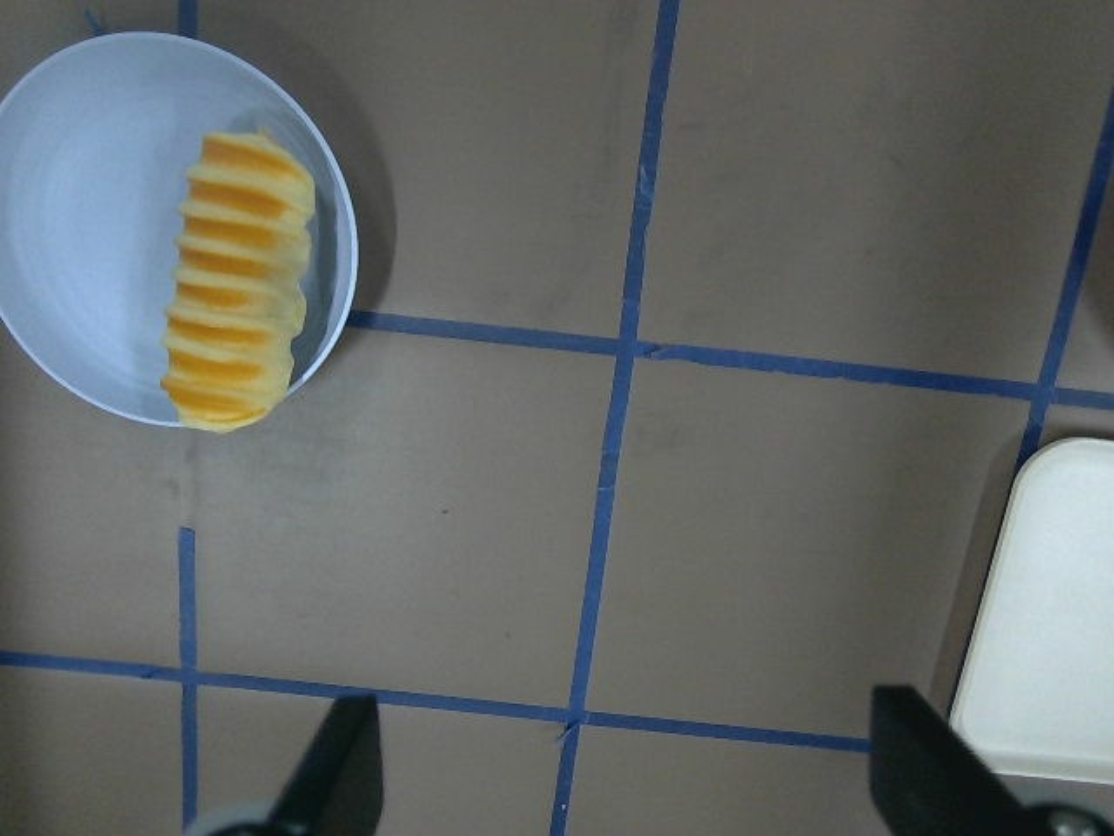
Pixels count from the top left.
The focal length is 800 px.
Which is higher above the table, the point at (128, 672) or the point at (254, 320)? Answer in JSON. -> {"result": "point at (254, 320)"}
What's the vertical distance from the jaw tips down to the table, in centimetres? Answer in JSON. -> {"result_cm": 30.8}
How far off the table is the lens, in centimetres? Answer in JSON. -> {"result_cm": 44.7}
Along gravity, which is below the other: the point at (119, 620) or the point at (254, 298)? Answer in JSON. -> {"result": "point at (119, 620)"}
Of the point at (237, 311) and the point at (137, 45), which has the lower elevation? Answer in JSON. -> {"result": "point at (137, 45)"}
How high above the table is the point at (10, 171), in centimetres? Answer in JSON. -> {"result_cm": 1.9}
